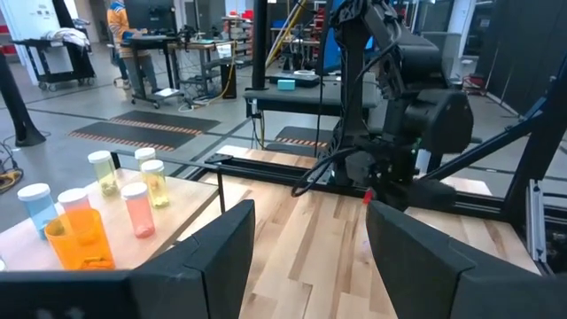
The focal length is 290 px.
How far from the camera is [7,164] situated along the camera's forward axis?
8.270 ft

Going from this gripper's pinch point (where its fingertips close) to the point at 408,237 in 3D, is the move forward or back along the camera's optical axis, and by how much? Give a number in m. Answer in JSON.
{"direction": "back", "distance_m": 0.033}

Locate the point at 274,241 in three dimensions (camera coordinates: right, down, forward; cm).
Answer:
(-2.3, 15.0, 54.3)

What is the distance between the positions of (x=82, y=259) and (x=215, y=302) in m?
0.284

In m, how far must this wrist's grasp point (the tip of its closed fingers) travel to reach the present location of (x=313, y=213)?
0.523

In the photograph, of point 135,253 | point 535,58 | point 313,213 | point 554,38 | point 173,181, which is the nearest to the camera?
point 135,253

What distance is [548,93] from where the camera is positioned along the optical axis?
1.612 feet

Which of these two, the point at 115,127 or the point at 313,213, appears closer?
the point at 313,213

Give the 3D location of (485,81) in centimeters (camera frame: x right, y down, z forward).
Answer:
(318.8, -129.3, 453.0)

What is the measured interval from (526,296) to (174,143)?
125.10 inches

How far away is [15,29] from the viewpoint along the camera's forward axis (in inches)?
170.79

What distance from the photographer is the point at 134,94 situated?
13.593 feet

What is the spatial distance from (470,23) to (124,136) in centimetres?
523.3

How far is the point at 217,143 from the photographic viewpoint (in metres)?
3.018

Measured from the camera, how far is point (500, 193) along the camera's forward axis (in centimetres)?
66.8

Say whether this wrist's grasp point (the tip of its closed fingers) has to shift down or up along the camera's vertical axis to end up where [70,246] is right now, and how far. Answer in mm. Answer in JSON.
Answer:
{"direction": "down", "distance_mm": 60}

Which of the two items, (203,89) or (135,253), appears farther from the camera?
(203,89)

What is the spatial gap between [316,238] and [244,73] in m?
5.075

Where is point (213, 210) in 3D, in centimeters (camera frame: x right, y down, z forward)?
(-15.9, 10.6, 63.0)

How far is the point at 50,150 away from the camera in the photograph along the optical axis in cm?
281.9

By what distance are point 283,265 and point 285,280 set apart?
0.032m

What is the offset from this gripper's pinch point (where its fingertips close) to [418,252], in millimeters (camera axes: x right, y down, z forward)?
(23, 4, -38)

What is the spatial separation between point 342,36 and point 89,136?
3414mm

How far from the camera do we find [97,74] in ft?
17.722

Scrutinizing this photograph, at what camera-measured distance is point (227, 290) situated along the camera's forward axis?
74 millimetres

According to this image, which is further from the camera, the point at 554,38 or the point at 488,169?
the point at 554,38

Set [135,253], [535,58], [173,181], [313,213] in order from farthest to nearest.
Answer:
[535,58] > [313,213] > [173,181] > [135,253]
